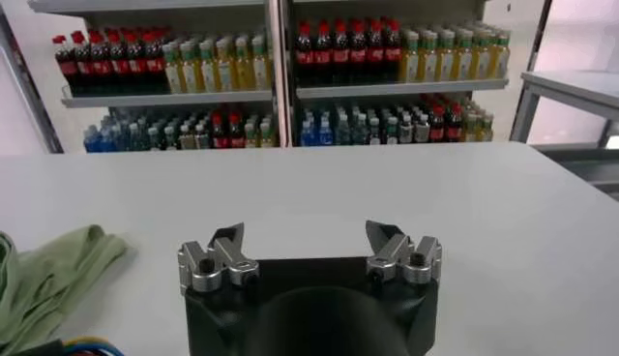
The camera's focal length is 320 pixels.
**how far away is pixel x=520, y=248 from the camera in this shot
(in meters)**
0.34

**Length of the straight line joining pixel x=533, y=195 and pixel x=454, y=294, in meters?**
0.24

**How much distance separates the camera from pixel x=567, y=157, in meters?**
2.15

